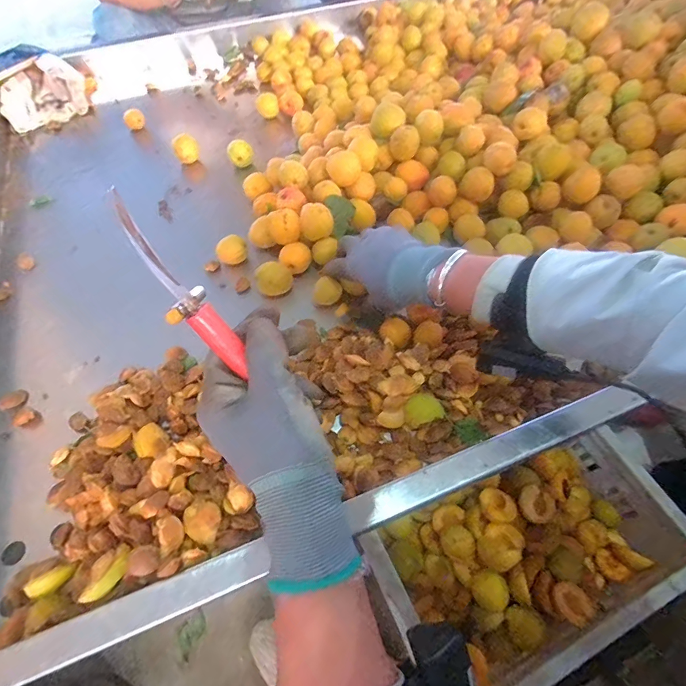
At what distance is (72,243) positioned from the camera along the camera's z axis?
0.581 meters

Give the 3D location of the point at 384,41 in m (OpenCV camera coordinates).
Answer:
(0.080, -0.581, 0.754)

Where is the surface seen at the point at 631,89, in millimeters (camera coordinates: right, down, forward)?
(417, -367, 566)

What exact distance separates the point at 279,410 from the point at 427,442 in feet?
0.690

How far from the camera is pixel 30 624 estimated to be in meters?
0.291

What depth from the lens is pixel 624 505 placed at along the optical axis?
1.781 ft

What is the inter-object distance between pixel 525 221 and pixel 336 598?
531 mm

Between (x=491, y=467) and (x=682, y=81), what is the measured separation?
638mm

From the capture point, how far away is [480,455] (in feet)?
1.108

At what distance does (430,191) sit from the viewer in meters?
0.541

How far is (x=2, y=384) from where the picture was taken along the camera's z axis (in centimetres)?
44.3

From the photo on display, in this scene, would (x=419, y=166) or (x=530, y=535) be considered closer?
(x=530, y=535)

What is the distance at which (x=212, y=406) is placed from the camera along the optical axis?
0.783 ft

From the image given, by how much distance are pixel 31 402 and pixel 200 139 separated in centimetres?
52.7

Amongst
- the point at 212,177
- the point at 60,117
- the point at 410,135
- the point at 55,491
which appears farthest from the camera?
the point at 60,117

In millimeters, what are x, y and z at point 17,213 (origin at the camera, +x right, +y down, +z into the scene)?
(-496, -198, 596)

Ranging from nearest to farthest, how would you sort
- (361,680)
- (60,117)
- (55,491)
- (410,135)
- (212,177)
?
(361,680) → (55,491) → (410,135) → (212,177) → (60,117)

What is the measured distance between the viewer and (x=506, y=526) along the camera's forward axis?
19.25 inches

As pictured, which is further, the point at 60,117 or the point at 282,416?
the point at 60,117

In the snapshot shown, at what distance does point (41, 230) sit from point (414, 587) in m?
0.723

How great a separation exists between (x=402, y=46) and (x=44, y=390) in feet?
2.889

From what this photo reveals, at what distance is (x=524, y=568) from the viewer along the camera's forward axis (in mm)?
469

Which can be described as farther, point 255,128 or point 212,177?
point 255,128
